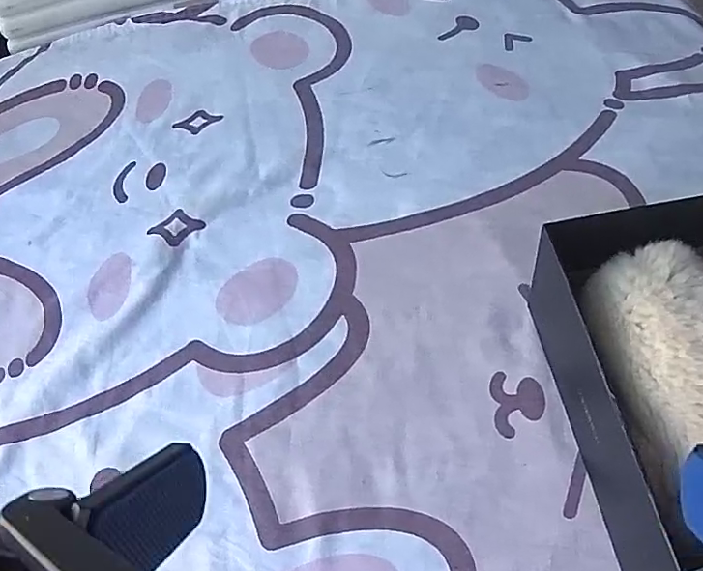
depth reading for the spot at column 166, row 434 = 37.0 cm
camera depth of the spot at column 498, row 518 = 32.6 cm
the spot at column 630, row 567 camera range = 28.7 cm
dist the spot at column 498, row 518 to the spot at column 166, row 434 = 17.6 cm
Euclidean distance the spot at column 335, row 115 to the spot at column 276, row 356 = 19.4 cm
